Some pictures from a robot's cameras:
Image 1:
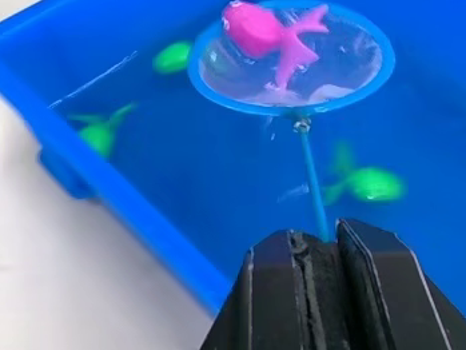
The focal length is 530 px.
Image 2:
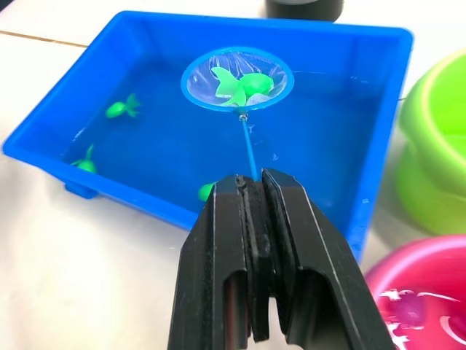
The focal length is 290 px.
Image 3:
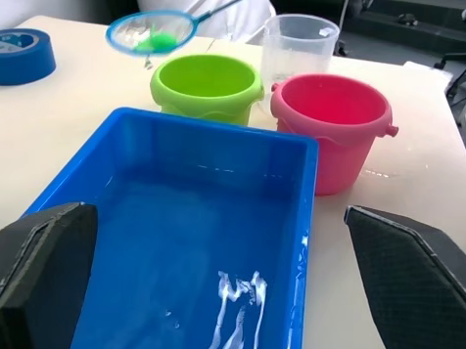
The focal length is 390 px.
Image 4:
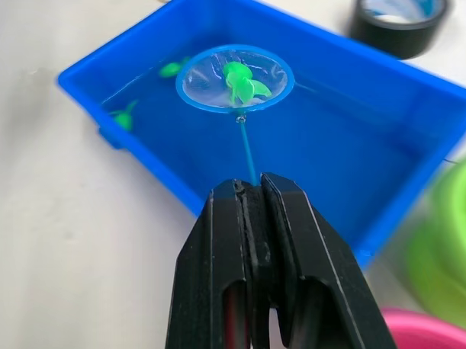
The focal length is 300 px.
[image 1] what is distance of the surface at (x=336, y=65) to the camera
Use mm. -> 198 mm
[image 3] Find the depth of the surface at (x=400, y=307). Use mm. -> 75 mm
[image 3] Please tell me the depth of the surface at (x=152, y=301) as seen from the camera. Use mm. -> 267 mm
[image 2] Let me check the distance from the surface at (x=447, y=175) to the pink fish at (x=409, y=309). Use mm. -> 86 mm
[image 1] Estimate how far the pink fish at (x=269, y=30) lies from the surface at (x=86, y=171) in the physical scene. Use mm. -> 91 mm
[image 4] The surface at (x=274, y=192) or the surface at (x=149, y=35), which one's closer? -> the surface at (x=274, y=192)
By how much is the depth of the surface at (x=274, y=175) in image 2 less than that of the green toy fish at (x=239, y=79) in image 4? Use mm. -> 119 mm
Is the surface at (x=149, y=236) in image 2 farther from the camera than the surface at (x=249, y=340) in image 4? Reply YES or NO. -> YES
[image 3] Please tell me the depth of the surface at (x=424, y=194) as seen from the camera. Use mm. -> 409 mm
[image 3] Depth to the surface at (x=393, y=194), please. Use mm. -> 404 mm
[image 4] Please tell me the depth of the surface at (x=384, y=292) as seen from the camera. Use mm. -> 209 mm
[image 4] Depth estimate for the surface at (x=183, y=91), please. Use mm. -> 205 mm
